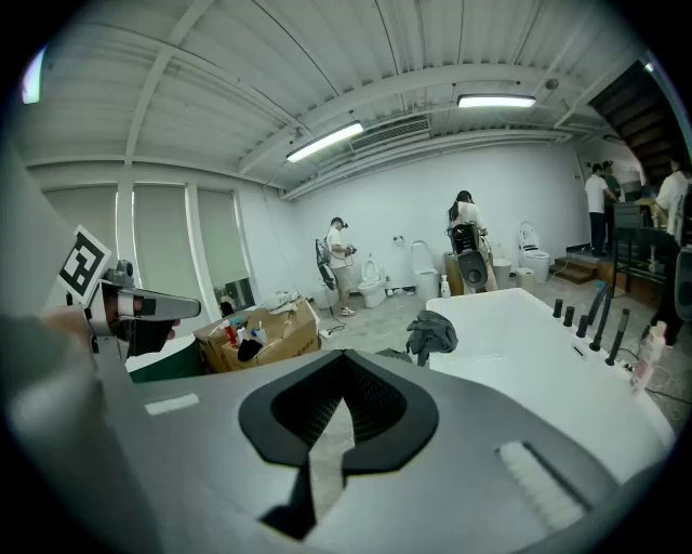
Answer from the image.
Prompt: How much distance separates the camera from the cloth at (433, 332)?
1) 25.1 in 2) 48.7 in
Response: 1

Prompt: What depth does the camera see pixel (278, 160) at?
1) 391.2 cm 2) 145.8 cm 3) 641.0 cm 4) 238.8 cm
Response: 4

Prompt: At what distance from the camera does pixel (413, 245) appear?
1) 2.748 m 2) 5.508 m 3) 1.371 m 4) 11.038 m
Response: 1

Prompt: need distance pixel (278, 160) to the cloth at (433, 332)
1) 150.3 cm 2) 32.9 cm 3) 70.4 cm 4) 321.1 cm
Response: 4

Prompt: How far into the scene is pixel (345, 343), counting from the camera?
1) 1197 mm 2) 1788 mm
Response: 2

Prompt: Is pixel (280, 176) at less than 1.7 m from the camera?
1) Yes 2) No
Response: 2

